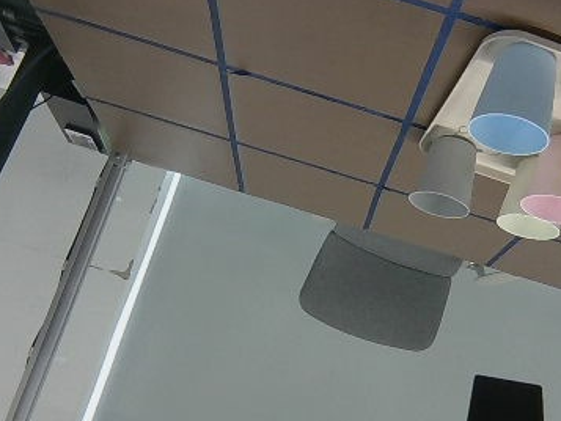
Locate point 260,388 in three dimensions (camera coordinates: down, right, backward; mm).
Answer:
(603, -70, -2455)

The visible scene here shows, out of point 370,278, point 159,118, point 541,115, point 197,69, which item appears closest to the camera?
point 541,115

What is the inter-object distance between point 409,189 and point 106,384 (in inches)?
66.06

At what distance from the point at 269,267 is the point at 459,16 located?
6.330ft

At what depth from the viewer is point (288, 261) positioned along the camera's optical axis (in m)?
2.562

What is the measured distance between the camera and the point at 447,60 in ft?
2.464

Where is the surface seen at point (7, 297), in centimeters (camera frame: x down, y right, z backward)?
(29.2, -90.0, -250.6)

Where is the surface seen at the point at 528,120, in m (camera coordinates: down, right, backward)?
(-0.081, 0.219, -0.638)

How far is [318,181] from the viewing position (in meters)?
1.197

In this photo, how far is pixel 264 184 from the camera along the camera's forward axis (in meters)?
1.297

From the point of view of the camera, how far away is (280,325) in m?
2.507

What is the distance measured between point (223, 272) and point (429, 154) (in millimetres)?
1715

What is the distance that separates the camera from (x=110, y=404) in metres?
2.447

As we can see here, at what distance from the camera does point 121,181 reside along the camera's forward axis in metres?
1.387

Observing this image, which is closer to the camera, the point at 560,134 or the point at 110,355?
the point at 560,134

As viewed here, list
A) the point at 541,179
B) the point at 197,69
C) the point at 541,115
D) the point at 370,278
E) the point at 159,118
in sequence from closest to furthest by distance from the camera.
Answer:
1. the point at 541,115
2. the point at 541,179
3. the point at 197,69
4. the point at 159,118
5. the point at 370,278

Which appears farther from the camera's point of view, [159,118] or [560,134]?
[159,118]

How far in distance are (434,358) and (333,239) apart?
69.5 centimetres

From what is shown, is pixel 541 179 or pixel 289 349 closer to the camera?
pixel 541 179

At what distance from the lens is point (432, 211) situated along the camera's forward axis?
0.919 meters

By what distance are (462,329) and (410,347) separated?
1.694 feet

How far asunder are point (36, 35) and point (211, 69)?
0.339m

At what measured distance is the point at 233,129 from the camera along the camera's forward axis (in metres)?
1.111
